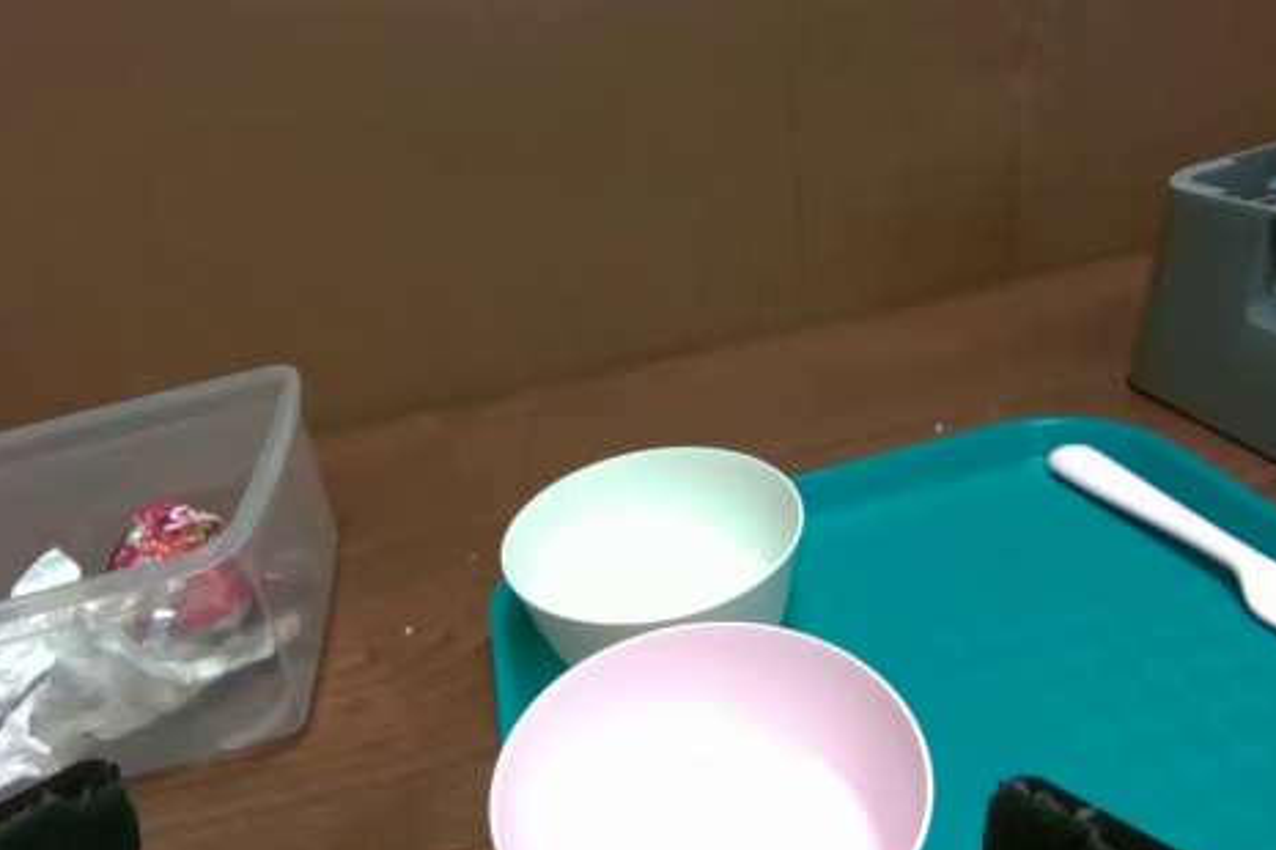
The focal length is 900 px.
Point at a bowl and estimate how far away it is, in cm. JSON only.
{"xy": [709, 810], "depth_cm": 27.6}
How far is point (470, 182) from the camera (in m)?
0.557
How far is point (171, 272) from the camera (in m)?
0.574
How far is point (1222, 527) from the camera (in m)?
0.349
